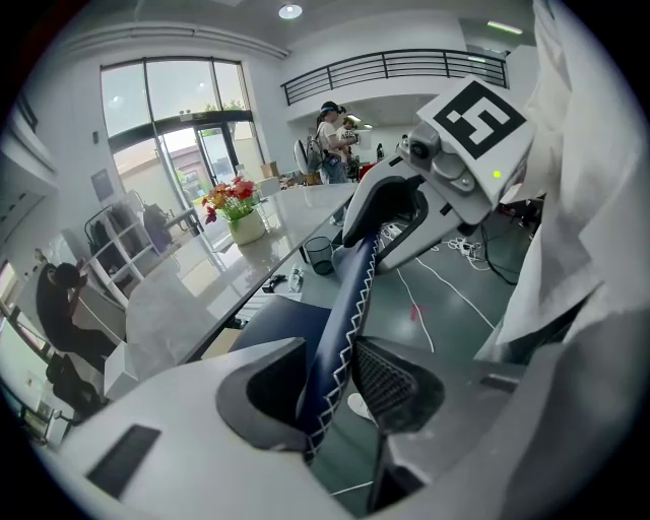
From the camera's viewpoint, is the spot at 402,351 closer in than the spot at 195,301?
yes
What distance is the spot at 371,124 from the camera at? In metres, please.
roughly 4.72m
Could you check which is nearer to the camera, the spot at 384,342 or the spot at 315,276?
the spot at 384,342
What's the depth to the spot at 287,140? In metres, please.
roughly 4.15m
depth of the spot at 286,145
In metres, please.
roughly 4.17m
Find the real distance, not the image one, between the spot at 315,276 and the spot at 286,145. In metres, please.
roughly 4.86m
